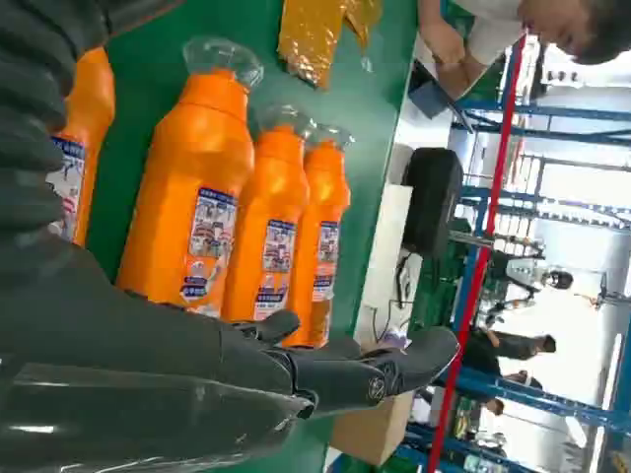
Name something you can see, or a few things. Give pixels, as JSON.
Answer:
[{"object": "bottle", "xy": [186, 197]}]

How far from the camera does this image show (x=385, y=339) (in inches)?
41.90

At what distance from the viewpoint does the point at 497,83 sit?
2.609 metres

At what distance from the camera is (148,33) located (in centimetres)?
32.8

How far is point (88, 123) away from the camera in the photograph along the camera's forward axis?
0.817ft

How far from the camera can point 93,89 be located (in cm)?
25.0

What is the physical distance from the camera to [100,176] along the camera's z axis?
0.314 meters

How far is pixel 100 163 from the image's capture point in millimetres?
312
